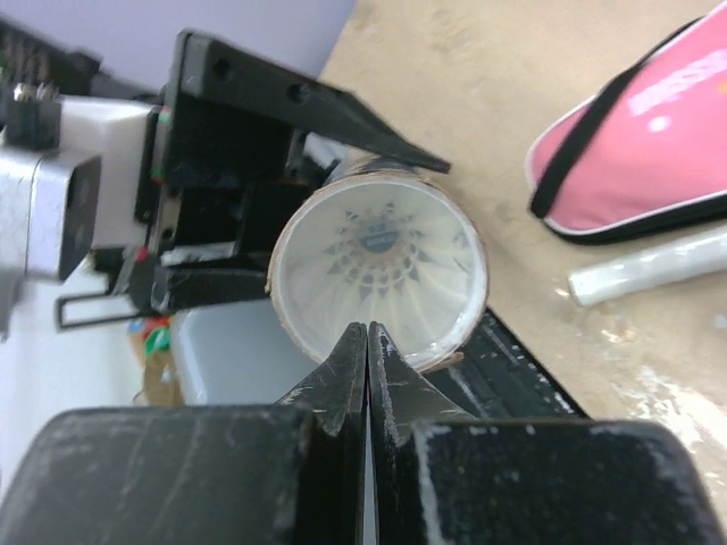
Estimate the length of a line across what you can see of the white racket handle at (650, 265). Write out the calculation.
Actual size ≈ 2.5 cm
Endpoints: (646, 250), (656, 286)
Apparent size = √((656 - 646)² + (286 - 250)²) = 37 px
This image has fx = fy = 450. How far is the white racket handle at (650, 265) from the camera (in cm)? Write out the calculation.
Distance from the camera = focal length · actual size / apparent size = 450 · 2.5 / 37 = 30.4 cm
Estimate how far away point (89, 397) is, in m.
2.26
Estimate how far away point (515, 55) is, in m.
0.42
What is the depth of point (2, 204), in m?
0.13
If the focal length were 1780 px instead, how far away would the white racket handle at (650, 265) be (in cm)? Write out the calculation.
Distance from the camera = focal length · actual size / apparent size = 1780 · 2.5 / 37 = 120.3 cm
